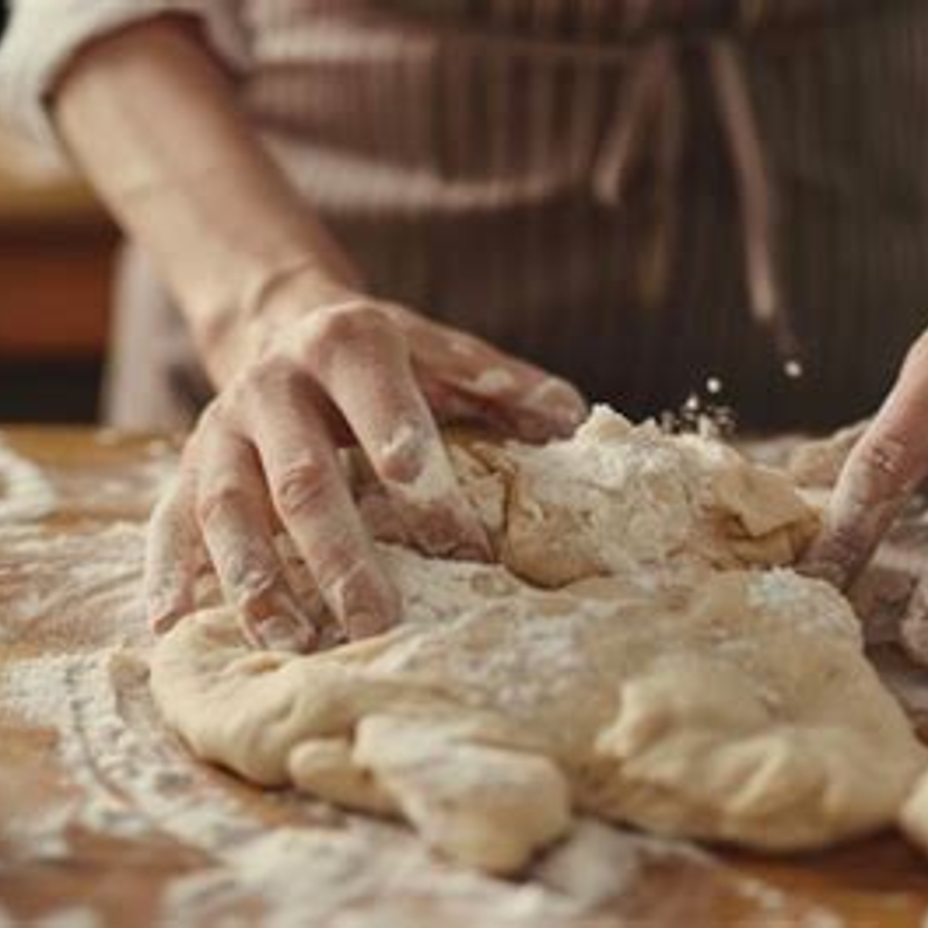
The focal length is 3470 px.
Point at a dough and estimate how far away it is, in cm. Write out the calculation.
Location: (579, 670)
Edges: (159, 698), (859, 649)
Size in the image = √((859 − 159)² + (698 − 649)²) = 702 px
Real size ≈ 24.8 cm
Depth = focal length × real size ÷ size in the image = 3470 × 24.8 ÷ 702 = 122.6 cm
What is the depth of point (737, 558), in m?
1.32
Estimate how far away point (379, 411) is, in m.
1.33
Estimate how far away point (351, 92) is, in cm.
169.9
